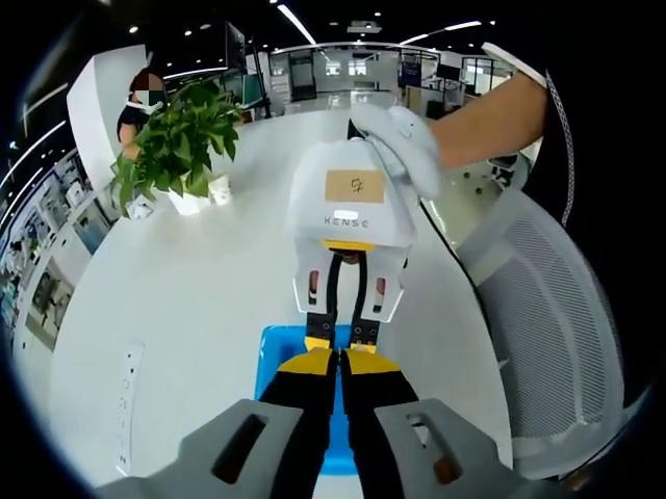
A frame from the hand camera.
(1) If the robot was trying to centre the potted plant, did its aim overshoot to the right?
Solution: yes
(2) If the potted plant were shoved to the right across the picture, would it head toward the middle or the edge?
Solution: the middle
